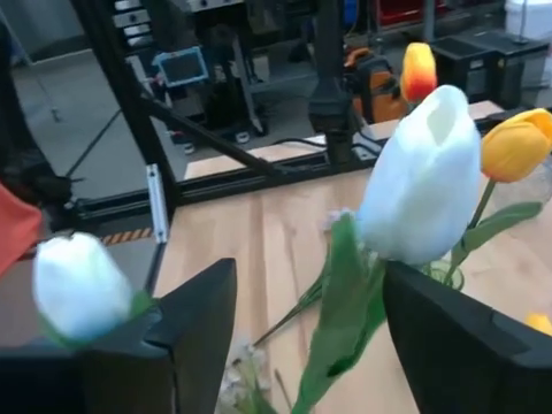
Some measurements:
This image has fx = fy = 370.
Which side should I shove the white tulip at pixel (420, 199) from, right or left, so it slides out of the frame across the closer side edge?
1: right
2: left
2
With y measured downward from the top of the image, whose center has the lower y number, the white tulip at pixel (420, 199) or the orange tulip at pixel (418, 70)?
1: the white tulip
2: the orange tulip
2
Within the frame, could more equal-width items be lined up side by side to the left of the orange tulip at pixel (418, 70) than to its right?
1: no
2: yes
2
